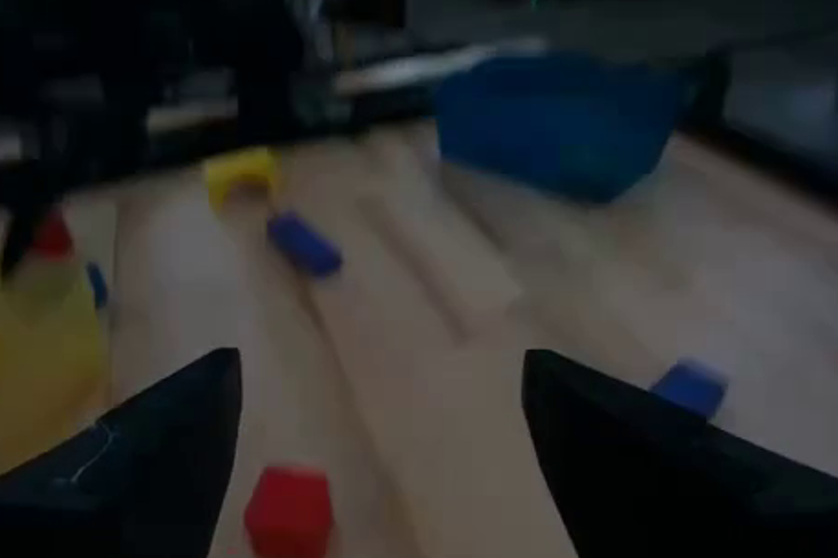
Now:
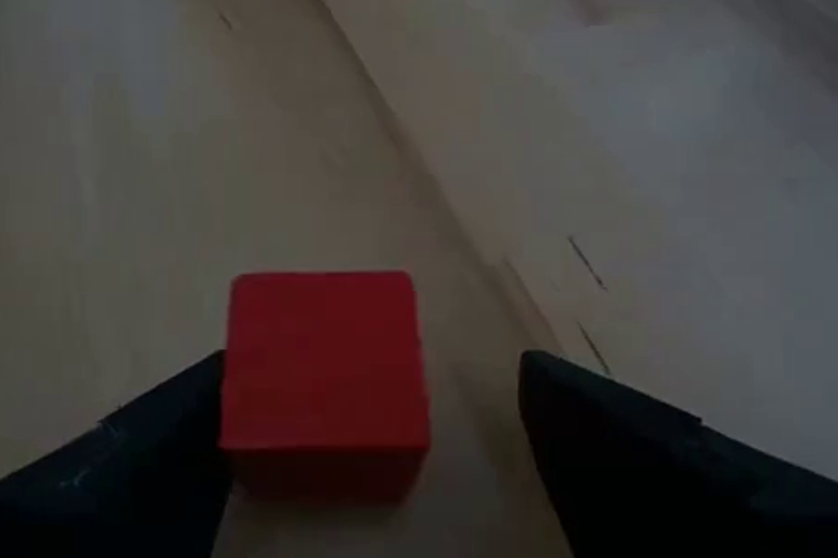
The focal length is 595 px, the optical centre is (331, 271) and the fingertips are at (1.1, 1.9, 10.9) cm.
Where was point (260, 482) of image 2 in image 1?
[261, 547]
